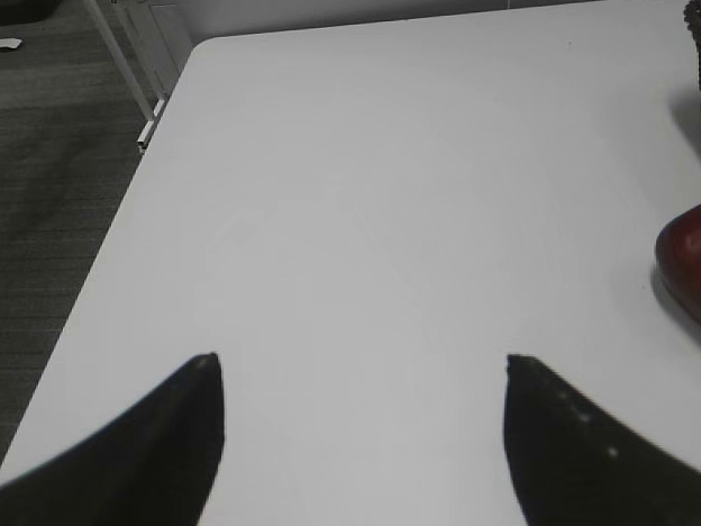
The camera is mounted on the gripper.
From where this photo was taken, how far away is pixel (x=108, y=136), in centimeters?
about 173.2 centimeters
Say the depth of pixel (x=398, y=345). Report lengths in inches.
about 14.3 inches
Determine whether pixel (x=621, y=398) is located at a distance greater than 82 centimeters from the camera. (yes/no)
no
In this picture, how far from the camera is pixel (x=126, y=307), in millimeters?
about 403 millimeters
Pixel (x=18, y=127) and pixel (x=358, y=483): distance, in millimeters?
about 1952 millimeters
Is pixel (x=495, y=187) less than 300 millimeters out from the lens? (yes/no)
no
